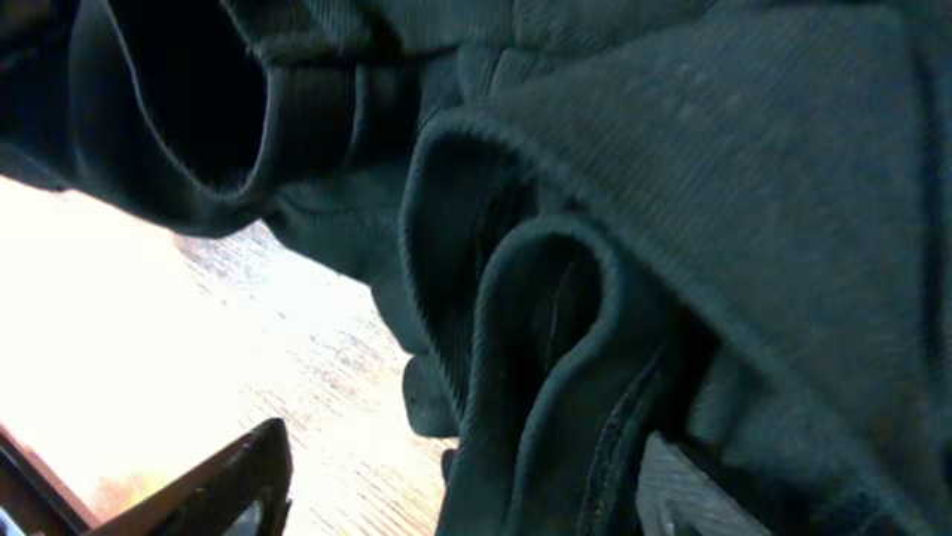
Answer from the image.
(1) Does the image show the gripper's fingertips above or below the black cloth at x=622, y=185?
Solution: below
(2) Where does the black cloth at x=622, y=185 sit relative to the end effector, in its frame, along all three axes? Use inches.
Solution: 0.6 to the right / 2.3 up / 0.9 back
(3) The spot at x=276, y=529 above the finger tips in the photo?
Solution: no
